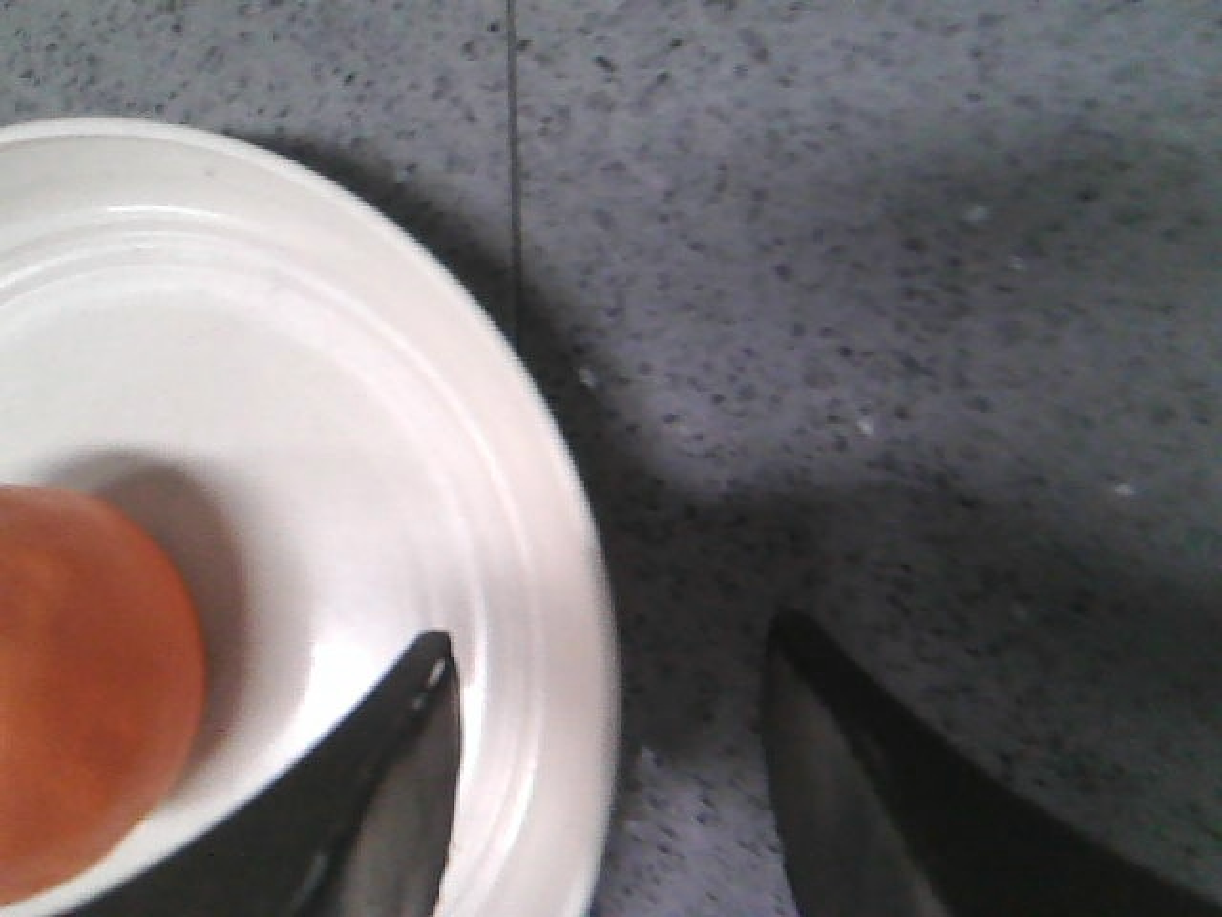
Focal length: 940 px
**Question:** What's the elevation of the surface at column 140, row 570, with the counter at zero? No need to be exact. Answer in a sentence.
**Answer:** Measured up from the counter, the surface at column 140, row 570 is at 0.03 m.

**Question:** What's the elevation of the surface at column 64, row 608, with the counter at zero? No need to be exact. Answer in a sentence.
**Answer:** The surface at column 64, row 608 is 0.04 m above the counter.

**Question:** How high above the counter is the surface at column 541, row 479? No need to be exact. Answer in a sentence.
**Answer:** The surface at column 541, row 479 is 0.02 m above the counter.

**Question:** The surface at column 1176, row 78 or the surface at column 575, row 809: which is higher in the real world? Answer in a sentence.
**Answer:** The one that's higher is the surface at column 575, row 809.

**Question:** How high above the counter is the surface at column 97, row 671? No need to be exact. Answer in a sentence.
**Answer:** Relative to the counter, the height of the surface at column 97, row 671 is 0.04 m.

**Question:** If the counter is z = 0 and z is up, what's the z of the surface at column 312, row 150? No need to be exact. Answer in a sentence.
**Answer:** Relative to the counter, the height of the surface at column 312, row 150 is 0.00 m.

